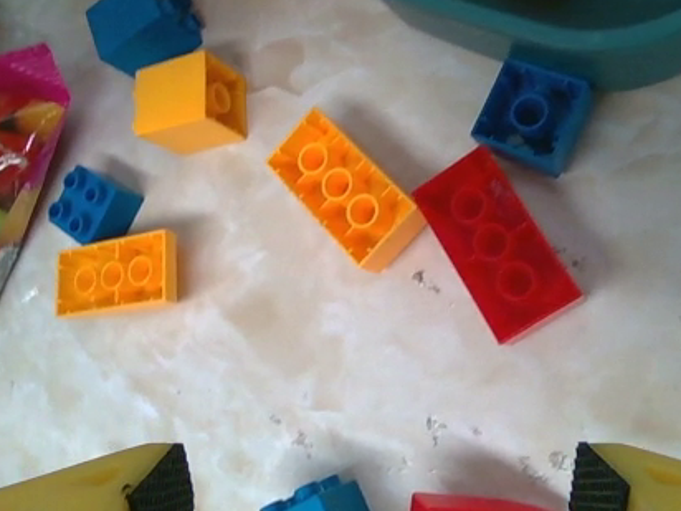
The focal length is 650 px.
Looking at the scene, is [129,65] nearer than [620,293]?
No

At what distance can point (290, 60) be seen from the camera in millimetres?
299

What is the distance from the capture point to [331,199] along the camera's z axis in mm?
252

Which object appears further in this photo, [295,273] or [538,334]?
[295,273]

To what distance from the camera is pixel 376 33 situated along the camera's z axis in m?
0.281

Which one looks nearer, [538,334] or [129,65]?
[538,334]

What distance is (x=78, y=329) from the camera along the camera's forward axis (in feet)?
1.080

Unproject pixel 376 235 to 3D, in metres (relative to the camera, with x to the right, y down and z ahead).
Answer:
(0.014, -0.008, 0.248)

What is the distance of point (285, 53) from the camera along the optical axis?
0.301 m

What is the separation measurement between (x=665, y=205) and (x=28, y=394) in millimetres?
306

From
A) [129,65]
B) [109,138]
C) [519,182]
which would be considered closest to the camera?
[519,182]

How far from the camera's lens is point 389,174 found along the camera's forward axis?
268 mm

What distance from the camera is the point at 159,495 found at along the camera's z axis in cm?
8.4

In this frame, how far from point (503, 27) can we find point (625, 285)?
0.326 feet

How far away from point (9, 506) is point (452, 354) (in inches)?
7.39

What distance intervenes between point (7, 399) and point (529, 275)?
0.897ft

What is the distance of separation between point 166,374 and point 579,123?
20.7 centimetres

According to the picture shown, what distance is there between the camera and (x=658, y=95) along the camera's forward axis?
0.225 meters

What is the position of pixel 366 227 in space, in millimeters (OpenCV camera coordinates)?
(10, -11, 244)

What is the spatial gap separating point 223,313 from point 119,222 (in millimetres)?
72

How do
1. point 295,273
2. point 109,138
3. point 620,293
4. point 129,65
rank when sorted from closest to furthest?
point 620,293 < point 295,273 < point 129,65 < point 109,138

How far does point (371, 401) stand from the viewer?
25.6cm

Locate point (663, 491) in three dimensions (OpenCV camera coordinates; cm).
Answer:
(3.7, 2.7, 7.2)
